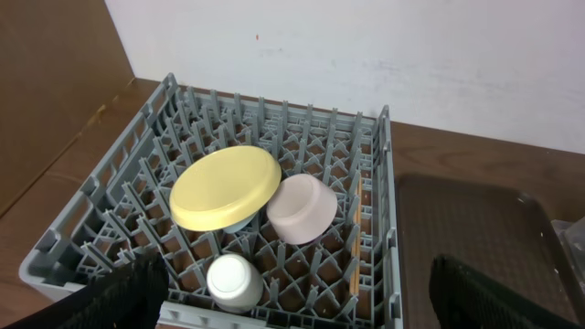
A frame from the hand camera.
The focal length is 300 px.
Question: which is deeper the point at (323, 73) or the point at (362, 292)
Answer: The point at (323, 73).

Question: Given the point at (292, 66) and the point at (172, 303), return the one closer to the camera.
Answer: The point at (172, 303).

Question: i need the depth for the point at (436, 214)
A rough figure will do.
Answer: Approx. 578 millimeters.

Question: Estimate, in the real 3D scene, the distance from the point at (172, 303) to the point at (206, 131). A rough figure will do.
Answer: Approx. 402 millimeters.

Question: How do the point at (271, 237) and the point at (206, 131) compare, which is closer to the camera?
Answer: The point at (271, 237).

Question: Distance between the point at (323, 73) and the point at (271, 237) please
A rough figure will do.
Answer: Approx. 391 millimeters.

